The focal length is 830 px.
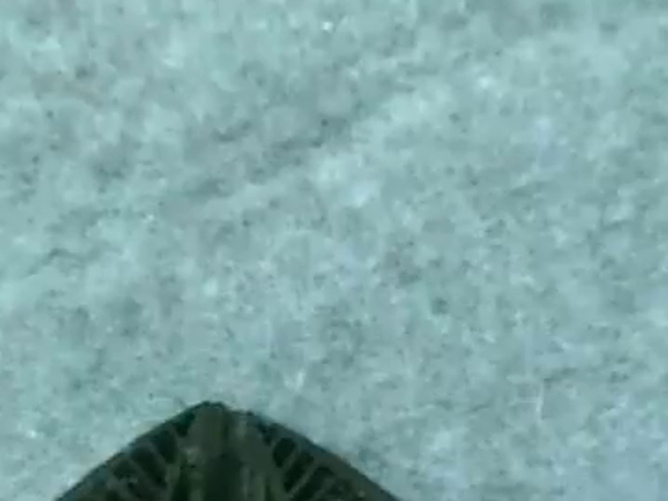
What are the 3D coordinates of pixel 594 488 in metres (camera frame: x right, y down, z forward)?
(0.035, 0.032, 0.114)

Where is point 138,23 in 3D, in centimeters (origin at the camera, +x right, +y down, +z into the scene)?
(-2.6, -3.0, 11.2)

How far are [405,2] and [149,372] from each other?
0.200 feet

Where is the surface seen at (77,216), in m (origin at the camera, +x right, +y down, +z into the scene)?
(-0.036, -0.005, 0.115)

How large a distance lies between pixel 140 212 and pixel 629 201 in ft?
0.214

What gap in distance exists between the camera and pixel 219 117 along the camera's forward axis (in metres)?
0.113

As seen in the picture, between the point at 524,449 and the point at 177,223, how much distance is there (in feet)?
0.186

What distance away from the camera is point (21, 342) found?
0.383 feet

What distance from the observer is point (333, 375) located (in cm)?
11.5

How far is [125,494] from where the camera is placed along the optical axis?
9.7 centimetres

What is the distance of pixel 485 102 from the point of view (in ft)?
0.364

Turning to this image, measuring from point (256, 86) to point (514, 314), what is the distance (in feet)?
0.151

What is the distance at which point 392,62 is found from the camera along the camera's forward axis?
4.38 inches

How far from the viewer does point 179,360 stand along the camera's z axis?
0.116 m

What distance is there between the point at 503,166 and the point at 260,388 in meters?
0.045

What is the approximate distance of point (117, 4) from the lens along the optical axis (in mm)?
112

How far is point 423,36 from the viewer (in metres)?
0.111

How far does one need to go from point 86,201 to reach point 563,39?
6.7 cm
